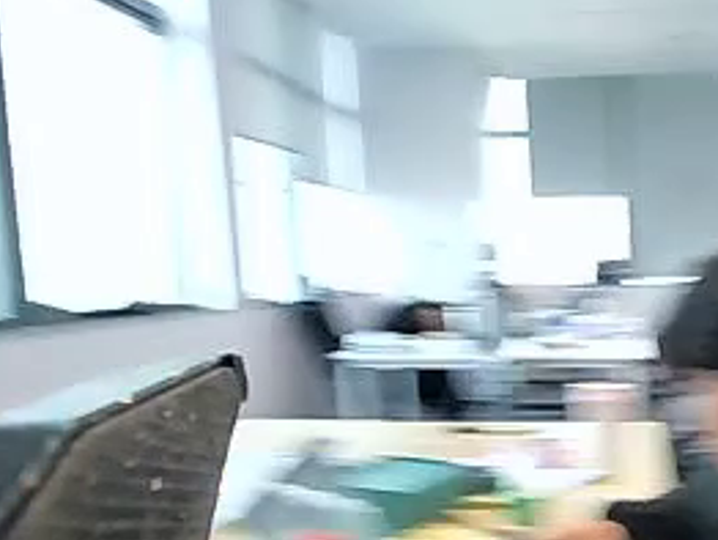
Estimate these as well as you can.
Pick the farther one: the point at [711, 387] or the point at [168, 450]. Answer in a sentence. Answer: Between the point at [168, 450] and the point at [711, 387], the one that lies farther from the camera is the point at [711, 387].
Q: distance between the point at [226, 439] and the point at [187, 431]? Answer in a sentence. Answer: A straight line from the point at [226, 439] to the point at [187, 431] would be 1.1 cm long.
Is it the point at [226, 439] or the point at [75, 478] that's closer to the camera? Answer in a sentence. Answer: When the point at [226, 439] and the point at [75, 478] are compared by distance to the camera, the closer is the point at [75, 478].
